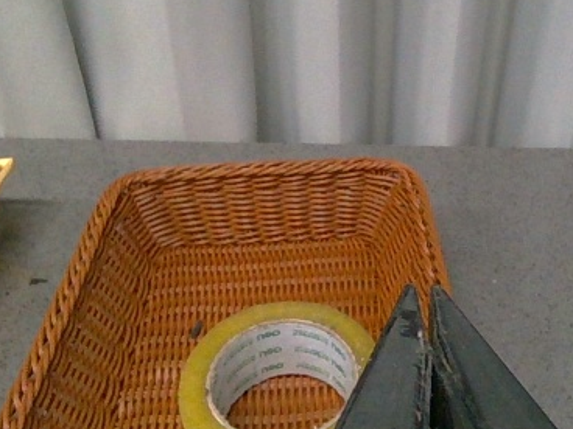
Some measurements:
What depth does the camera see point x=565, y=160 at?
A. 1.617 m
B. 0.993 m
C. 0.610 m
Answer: C. 0.610 m
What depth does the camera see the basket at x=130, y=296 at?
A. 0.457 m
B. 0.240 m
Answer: A. 0.457 m
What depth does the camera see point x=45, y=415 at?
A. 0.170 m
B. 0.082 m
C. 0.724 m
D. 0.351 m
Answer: D. 0.351 m
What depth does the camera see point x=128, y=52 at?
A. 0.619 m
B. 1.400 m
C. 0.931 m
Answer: A. 0.619 m
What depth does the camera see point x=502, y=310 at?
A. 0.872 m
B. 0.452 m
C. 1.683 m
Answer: B. 0.452 m
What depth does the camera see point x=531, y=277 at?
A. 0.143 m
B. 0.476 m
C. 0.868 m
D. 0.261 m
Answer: B. 0.476 m
